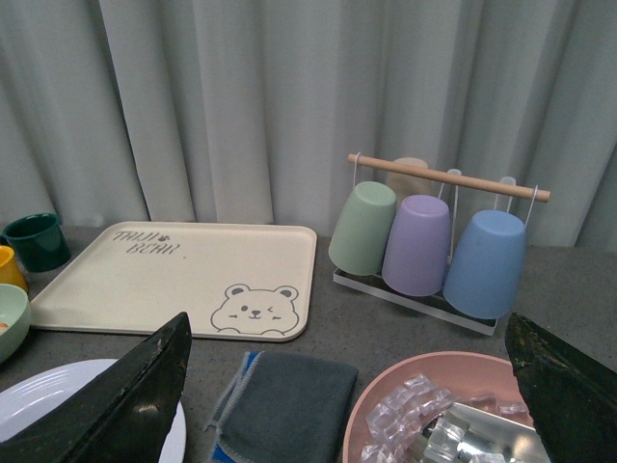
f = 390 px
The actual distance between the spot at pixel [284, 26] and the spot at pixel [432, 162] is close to 0.299 m.
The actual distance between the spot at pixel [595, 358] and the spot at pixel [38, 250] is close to 0.779 m.
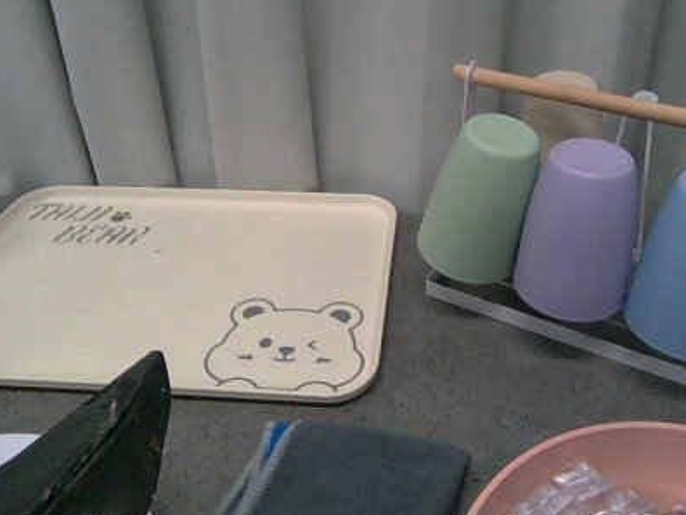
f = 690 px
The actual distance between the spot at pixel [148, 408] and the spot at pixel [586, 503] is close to 0.278 m.
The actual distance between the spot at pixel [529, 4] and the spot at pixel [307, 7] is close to 0.196 m.
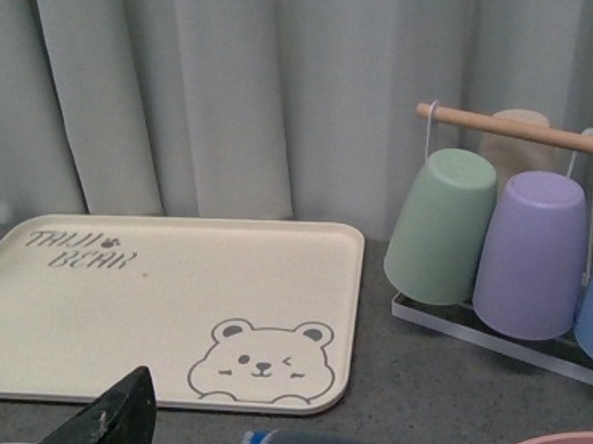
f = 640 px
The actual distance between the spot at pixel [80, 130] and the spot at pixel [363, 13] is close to 0.309 m.
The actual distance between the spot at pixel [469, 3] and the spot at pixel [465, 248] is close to 0.256 m.
